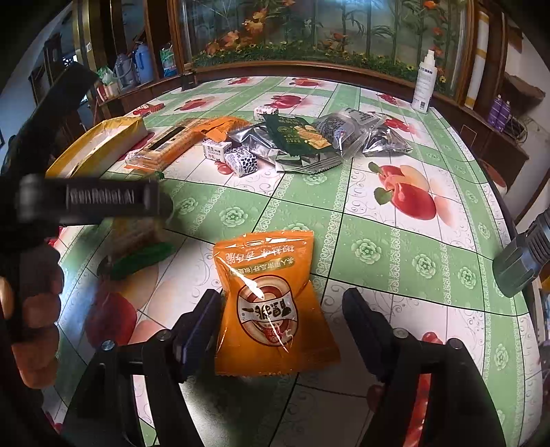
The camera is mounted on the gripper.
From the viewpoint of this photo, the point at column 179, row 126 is 24 cm away.
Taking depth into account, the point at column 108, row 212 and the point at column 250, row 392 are 12 cm apart.
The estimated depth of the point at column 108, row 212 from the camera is 8 cm.
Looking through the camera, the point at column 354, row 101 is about 35 cm away.
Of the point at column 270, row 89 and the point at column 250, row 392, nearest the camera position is the point at column 250, row 392.
